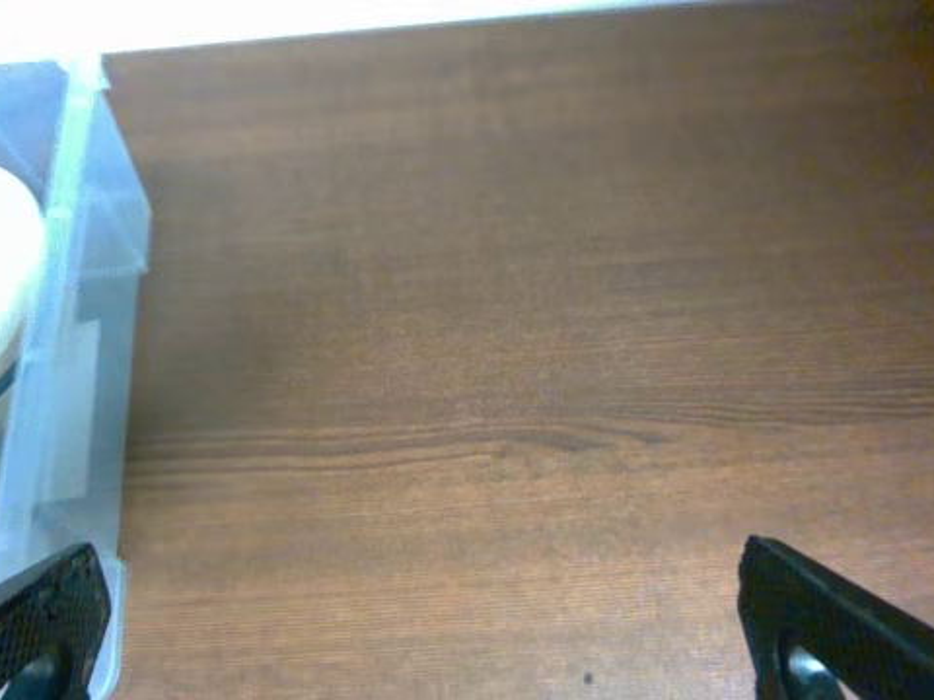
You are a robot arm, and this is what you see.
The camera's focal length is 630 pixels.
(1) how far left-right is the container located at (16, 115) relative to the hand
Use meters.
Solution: 0.259 meters left.
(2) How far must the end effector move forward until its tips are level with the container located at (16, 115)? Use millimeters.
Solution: ~363 millimeters.
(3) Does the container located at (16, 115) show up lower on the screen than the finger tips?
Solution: No.
